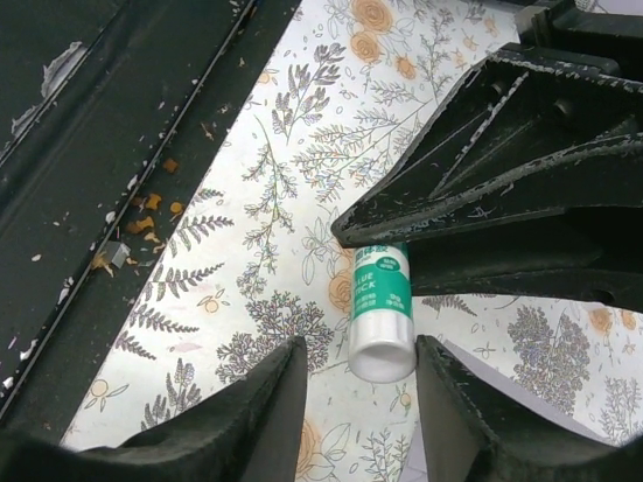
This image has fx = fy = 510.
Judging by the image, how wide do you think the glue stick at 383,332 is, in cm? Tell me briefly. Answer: Side to side, the width of the glue stick at 383,332 is about 1.8 cm.
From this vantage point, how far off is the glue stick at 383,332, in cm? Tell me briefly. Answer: The depth of the glue stick at 383,332 is 14.2 cm.
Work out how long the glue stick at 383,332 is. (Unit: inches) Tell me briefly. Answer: Along its longest axis, the glue stick at 383,332 measures 1.8 in.
